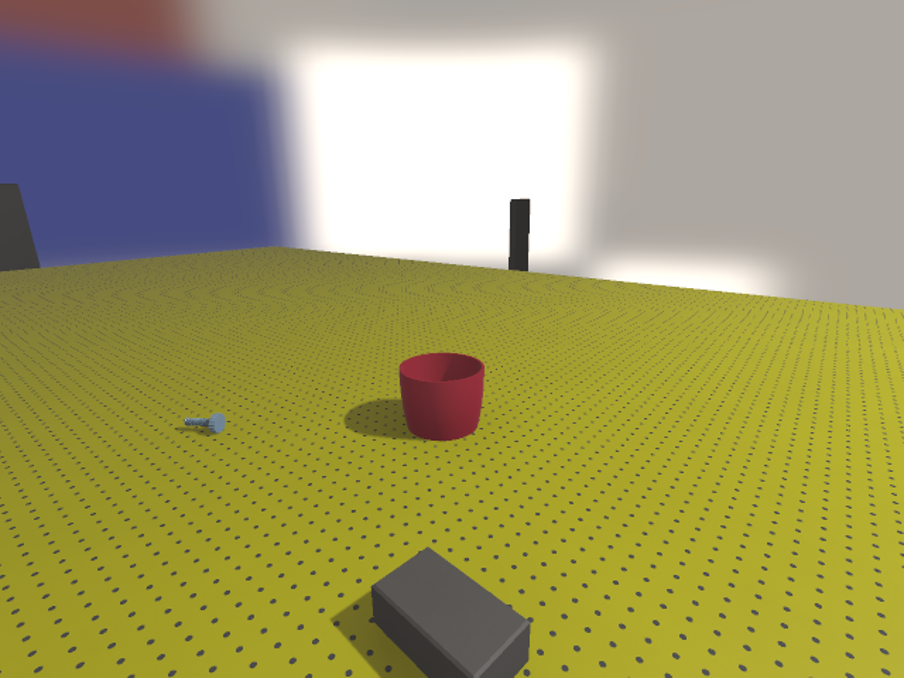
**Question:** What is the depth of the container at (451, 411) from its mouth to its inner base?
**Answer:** 3.3 cm

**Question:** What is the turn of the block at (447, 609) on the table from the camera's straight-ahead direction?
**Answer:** 45°

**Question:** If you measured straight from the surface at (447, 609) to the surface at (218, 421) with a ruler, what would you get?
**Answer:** 20.5 cm

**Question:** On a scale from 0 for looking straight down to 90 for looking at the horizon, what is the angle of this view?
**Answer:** 73°

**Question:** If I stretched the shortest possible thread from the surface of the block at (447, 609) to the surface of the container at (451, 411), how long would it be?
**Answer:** 10.3 cm

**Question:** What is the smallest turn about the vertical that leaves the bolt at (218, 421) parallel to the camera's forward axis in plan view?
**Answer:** 83°

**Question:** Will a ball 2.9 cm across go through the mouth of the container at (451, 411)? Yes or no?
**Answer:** yes

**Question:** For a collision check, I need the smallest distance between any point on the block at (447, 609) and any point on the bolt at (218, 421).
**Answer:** 17.7 cm

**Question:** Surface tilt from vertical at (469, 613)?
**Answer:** 90°

